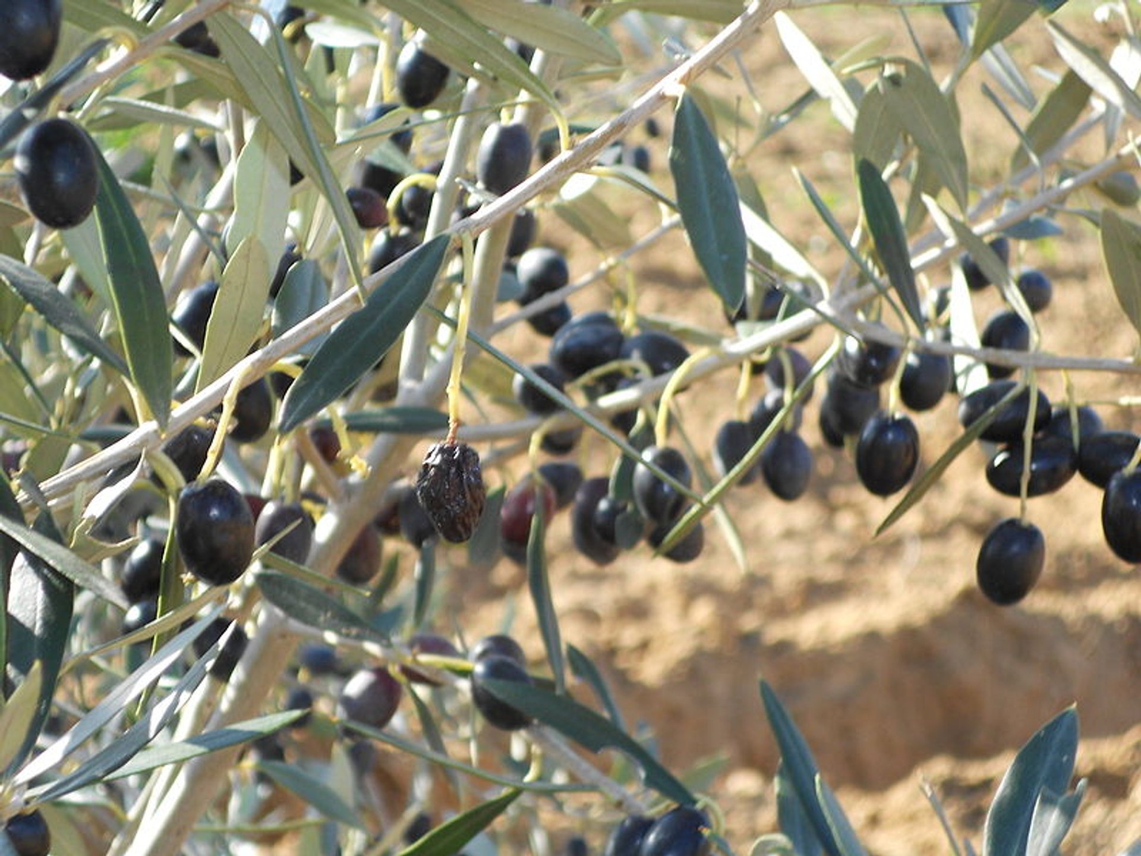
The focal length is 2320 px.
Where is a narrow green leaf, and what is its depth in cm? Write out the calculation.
Location: (136, 295)
Opposite edges: (97, 148), (166, 425)
Apparent size = √((166 - 97)² + (425 - 148)²) = 285 px
Actual size ≈ 5.0 cm
Distance from the camera = focal length × actual size / apparent size = 2320 × 5.0 / 285 = 40.7 cm
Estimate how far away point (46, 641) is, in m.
0.416
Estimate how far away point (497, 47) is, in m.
0.433
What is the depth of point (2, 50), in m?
0.381
